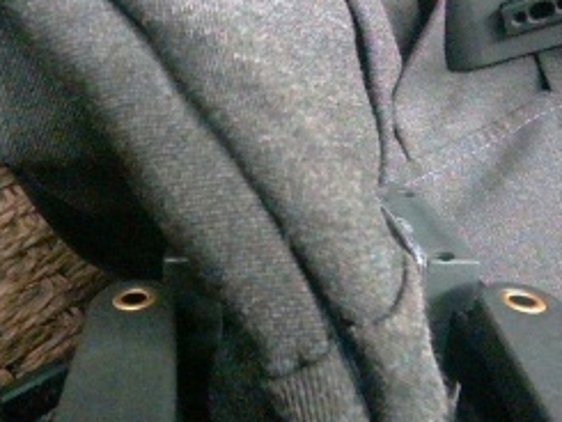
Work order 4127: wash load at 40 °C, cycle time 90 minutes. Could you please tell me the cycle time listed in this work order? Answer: 90 minutes
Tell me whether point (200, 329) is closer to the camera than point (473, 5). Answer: yes
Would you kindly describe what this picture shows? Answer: A close-up of bunched grey fabric with visible seams, with dark gripper parts at the lower edge and a brown woven surface at the left.
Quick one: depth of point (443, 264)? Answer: 80 mm
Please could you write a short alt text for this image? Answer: Folded grey cloth seen up close between dark gripper fingers.
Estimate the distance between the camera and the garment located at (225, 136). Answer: 63 mm
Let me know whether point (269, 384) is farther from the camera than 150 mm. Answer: no
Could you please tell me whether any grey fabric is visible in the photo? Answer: Yes, there is.
